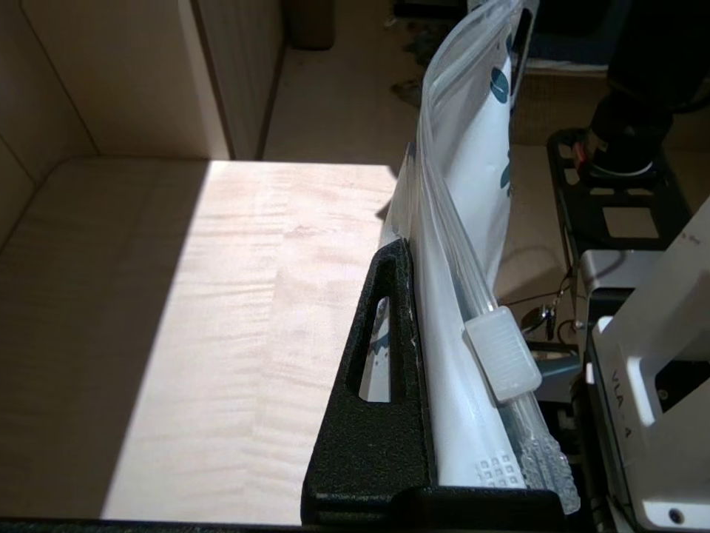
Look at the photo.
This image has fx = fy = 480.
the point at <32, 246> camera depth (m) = 0.406
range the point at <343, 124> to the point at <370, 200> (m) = 1.350
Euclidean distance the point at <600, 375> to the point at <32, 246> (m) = 0.539
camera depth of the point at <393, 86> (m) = 1.849
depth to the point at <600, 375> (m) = 0.479
